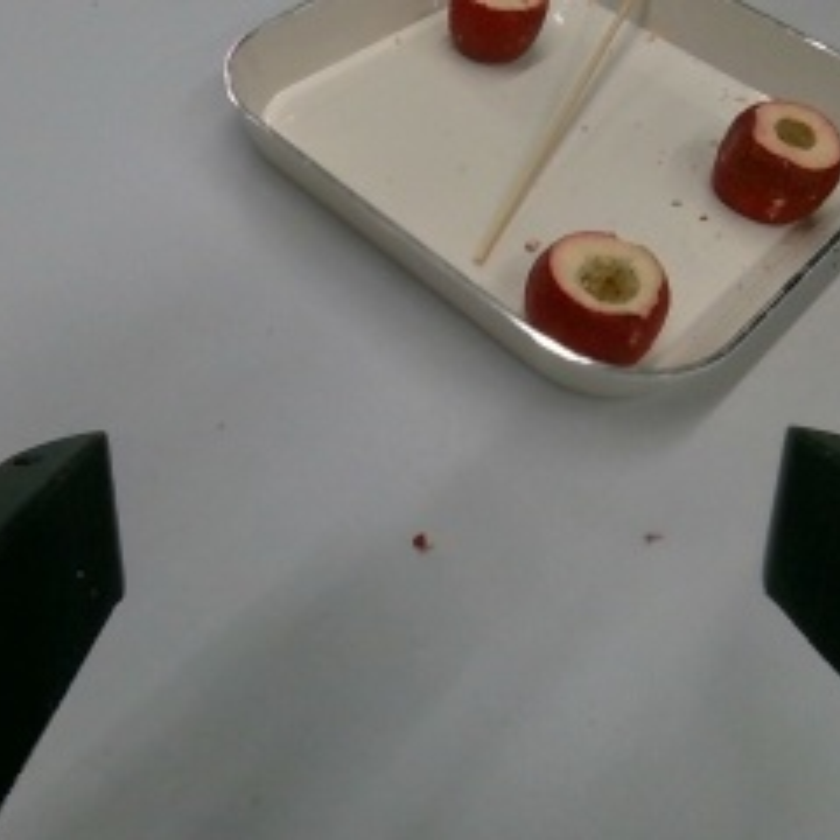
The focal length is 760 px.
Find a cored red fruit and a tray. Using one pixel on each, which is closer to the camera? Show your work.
Cored red fruit: pixel (778, 162), depth ≈ 18.8 cm
Tray: pixel (397, 127), depth ≈ 21.3 cm
Compare the depths: 18.8 < 21.3
Answer: cored red fruit
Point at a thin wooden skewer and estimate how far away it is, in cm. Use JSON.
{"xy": [572, 99], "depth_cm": 22.4}
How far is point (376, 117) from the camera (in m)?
0.215
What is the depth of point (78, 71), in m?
0.222
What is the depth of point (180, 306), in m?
0.178
